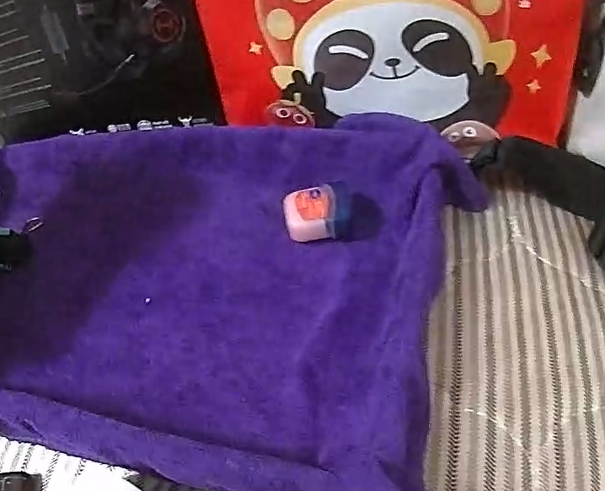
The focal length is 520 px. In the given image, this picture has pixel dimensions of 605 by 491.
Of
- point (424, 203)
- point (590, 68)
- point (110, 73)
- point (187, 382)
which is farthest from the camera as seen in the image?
point (110, 73)

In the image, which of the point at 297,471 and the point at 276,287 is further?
the point at 276,287

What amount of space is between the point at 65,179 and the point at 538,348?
1.073 feet

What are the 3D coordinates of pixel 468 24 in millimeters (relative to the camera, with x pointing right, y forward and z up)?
(95, 273, 134)

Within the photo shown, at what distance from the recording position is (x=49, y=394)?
0.743 ft

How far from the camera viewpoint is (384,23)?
0.926ft

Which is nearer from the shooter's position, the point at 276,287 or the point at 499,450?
the point at 499,450

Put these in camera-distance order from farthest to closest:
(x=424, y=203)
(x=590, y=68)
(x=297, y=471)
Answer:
1. (x=590, y=68)
2. (x=424, y=203)
3. (x=297, y=471)

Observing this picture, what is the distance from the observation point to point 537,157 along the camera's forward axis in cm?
29.8

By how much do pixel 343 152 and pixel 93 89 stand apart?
0.203 metres

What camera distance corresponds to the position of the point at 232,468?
6.19 inches

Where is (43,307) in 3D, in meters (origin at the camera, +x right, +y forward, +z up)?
(-0.149, 0.272, -0.030)

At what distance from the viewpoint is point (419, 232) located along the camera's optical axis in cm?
23.9

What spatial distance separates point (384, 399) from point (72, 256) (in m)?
0.220

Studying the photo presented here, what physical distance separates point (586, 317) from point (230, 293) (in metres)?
0.184

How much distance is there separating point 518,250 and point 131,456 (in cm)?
22.5

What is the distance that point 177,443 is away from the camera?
16.6cm

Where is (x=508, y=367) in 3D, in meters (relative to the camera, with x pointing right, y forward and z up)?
(0.095, 0.218, -0.051)

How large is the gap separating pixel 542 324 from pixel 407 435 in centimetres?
11.3

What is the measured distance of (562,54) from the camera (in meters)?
0.273

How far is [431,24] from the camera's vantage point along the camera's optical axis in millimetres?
278

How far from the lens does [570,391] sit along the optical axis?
0.205 meters

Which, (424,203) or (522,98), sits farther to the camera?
(522,98)
